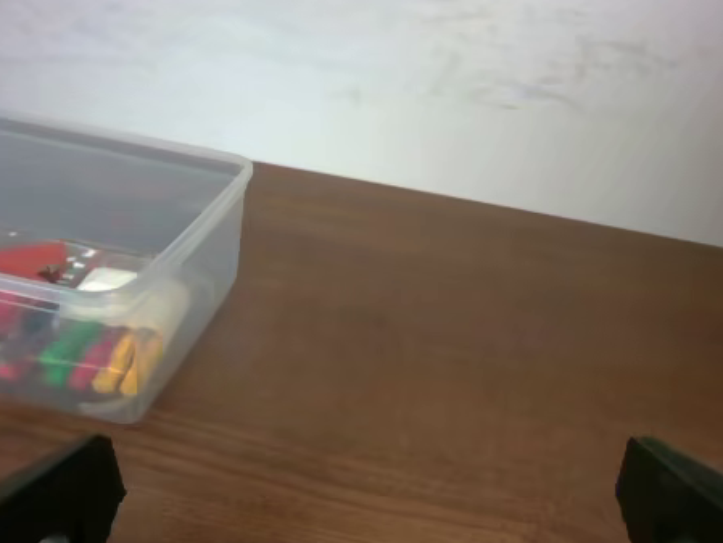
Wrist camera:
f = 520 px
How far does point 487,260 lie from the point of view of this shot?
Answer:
Relative to the camera, point 487,260 sits at a depth of 51.0 cm.
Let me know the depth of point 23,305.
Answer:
The estimated depth of point 23,305 from the camera is 23.6 cm.
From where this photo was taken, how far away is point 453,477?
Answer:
Looking through the camera, point 453,477 is about 29.6 cm away.
